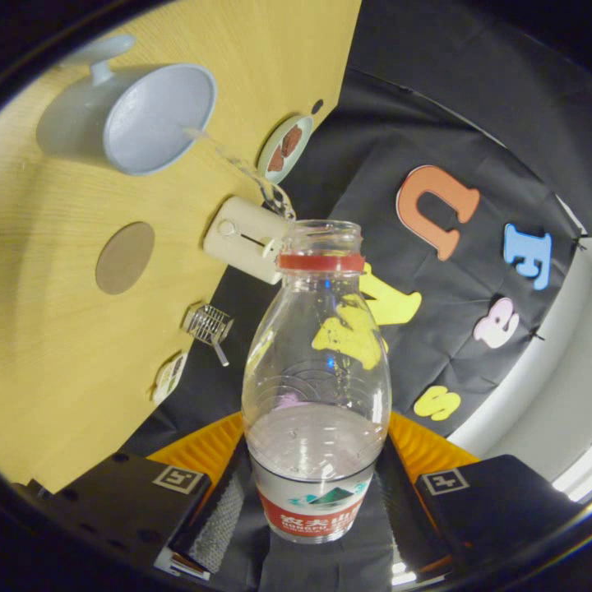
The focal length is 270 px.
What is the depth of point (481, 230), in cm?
83.6
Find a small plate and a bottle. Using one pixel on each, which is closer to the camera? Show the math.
Small plate: pixel (302, 122), depth ≈ 41.5 cm
Bottle: pixel (316, 387), depth ≈ 8.5 cm
Depths: 8.5 < 41.5
Closer: bottle
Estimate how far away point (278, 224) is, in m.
0.407
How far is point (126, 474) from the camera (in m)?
0.051
